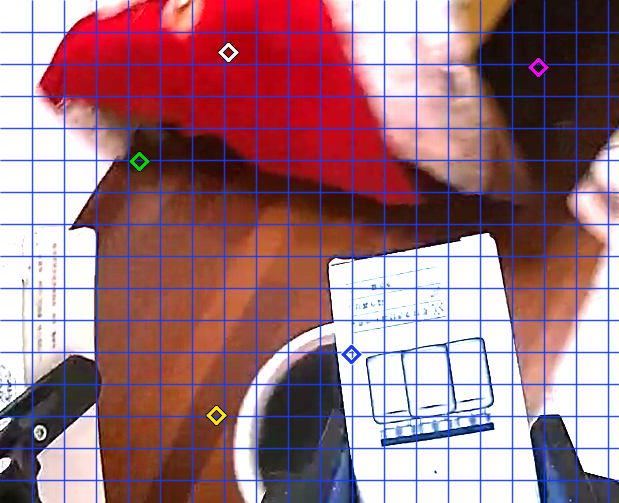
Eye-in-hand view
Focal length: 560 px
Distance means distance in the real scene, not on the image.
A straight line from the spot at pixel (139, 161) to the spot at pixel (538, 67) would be 1306 mm long.
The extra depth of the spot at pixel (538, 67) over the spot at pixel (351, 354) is 918 mm.
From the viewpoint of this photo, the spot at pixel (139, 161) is 1834 mm away.
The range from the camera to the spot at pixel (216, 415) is 1040 mm.
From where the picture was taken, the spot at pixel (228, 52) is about 879 mm away.
